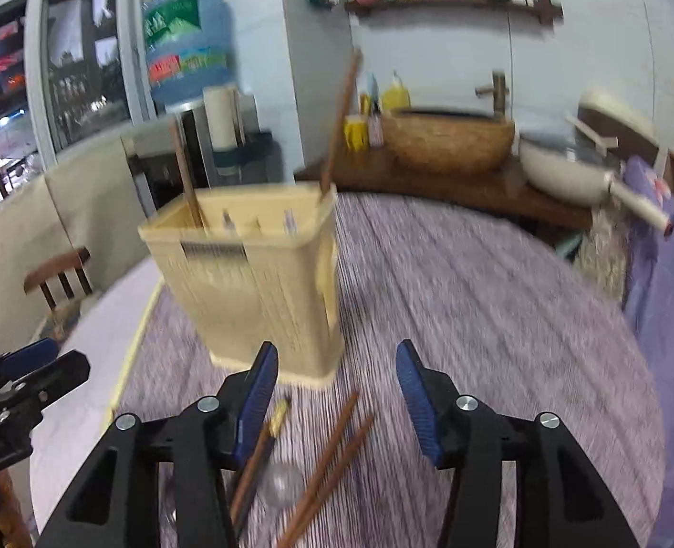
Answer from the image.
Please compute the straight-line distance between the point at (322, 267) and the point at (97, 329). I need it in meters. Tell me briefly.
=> Straight line: 0.379 metres.
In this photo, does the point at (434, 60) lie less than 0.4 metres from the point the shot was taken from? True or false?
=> False.
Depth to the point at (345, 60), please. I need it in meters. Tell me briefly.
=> Depth: 0.867 metres.
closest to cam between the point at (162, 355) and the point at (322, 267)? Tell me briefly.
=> I'd say the point at (322, 267).
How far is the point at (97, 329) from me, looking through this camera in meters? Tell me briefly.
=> Maybe 0.320 metres.
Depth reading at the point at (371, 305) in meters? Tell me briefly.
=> Estimated at 0.326 metres.
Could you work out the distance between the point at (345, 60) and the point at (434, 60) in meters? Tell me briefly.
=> It comes to 0.321 metres.
